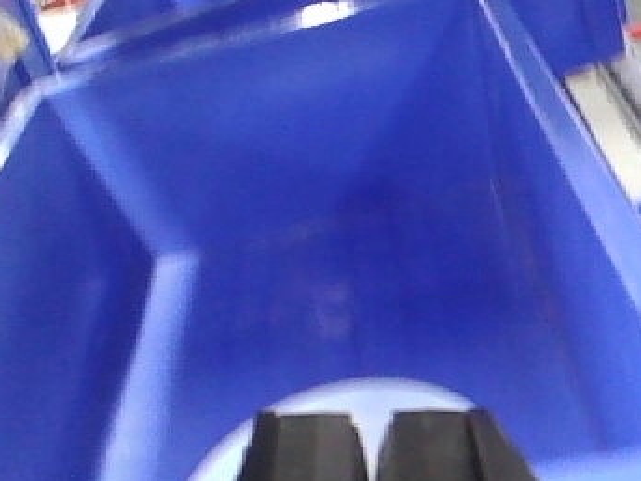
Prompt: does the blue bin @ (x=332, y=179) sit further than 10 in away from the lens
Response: yes

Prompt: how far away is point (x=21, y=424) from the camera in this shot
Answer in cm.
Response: 53

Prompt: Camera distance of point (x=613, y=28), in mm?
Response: 771

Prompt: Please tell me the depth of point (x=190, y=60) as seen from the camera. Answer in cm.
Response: 68

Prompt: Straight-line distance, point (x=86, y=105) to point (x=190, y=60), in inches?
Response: 3

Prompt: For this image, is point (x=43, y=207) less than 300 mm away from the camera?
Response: no

